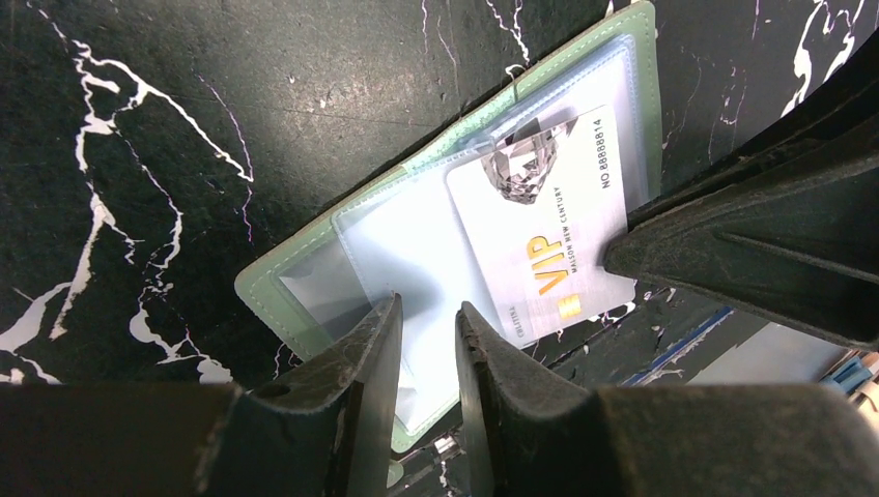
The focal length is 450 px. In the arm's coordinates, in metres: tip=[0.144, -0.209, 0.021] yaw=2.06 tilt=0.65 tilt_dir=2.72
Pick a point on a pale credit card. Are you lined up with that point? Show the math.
Pale credit card: pixel (538, 240)
Going straight down, the gripper lands at: (418, 300)
Error right in the image ≈ 0.041 m
Error up in the image ≈ 0.018 m
Image right, in the arm's axes = (cos(yaw), sin(yaw)) = (cos(2.06), sin(2.06)) = (-0.470, 0.883)
Image up, in the arm's axes = (-sin(yaw), cos(yaw)) = (-0.883, -0.470)
Move = error right * image right + error up * image up = 0.041 * (-0.470, 0.883) + 0.018 * (-0.883, -0.470) = (-0.035, 0.028) m
Target = tip + move = (0.144, -0.209) + (-0.035, 0.028) = (0.109, -0.181) m
Distance to move = sqrt((-0.035)^2 + 0.028^2) = 0.045 m
Lined up (within 0.02 m)? 0.045 >= 0.02, so no
